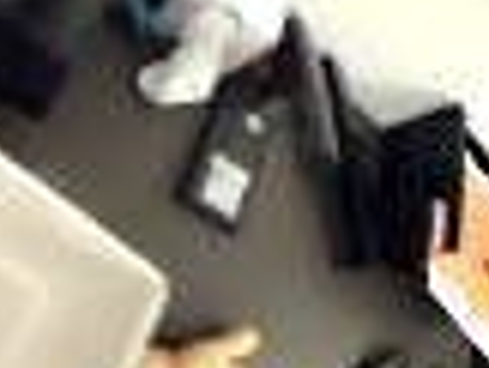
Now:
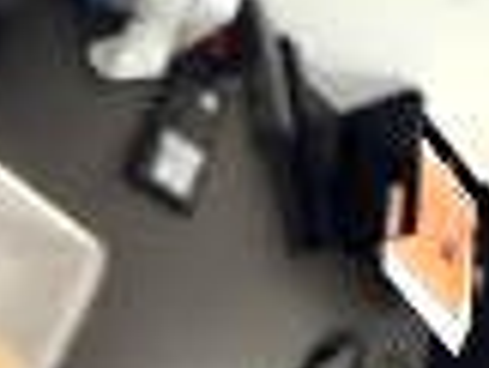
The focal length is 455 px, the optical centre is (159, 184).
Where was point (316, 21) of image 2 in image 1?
[358, 37]
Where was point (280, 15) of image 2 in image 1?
[322, 32]
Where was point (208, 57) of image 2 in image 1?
[253, 80]
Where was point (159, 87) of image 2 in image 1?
[207, 110]
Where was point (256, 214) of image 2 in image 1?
[301, 231]
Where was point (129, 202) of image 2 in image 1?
[178, 223]
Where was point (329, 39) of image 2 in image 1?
[370, 53]
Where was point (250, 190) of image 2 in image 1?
[295, 208]
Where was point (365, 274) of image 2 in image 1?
[408, 290]
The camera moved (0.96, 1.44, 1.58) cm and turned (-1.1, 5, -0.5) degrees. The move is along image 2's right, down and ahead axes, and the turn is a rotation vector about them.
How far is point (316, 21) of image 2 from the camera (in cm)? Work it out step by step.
In image 1: (358, 37)
Lens distortion: too large to triangulate
Depth by eye ≈ 61.9 cm
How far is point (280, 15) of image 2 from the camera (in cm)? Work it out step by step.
In image 1: (322, 32)
Lens distortion: too large to triangulate
Depth by eye ≈ 63.5 cm
